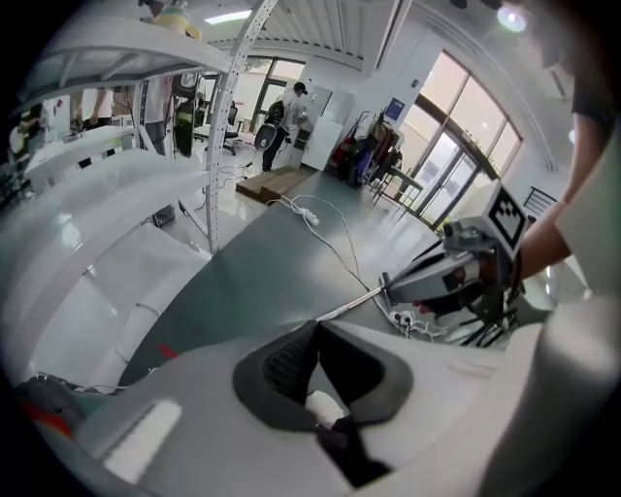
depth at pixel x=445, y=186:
3.14 m
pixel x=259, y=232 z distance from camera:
0.85 m
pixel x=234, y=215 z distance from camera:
1.37 m
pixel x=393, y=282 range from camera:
0.17 m
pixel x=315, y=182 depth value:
2.12 m
